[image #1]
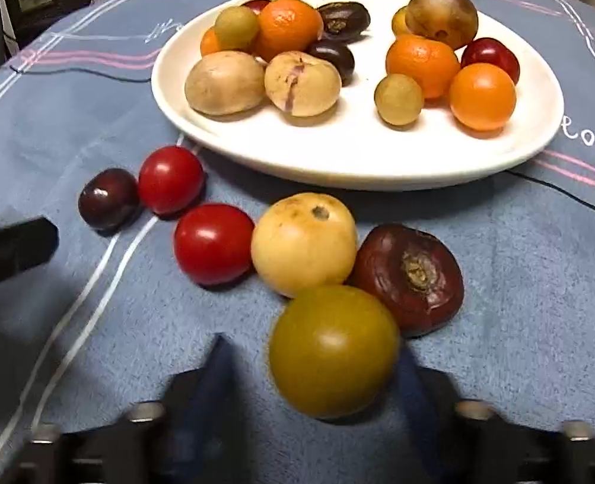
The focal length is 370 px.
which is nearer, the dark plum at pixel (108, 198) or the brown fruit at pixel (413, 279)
The closer one is the brown fruit.

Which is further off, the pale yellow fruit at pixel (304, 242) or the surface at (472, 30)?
The surface at (472, 30) is farther.

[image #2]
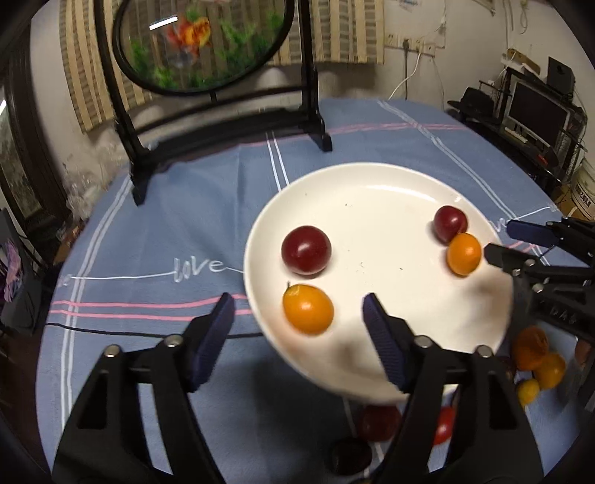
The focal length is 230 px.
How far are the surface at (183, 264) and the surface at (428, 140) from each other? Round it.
They're about 45 cm apart.

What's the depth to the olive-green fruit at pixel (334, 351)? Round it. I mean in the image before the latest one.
Roughly 9 cm from the viewpoint.

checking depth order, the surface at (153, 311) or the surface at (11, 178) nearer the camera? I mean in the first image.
That would be the surface at (153, 311).

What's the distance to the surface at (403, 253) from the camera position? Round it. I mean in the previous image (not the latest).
The surface at (403, 253) sits about 12 cm away.

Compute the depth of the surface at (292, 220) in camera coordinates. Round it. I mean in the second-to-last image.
I'd say 12 cm.

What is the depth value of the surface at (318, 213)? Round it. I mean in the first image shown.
It's about 12 cm away.

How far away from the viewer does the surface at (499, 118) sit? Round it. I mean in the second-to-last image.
I'd estimate 16 cm.

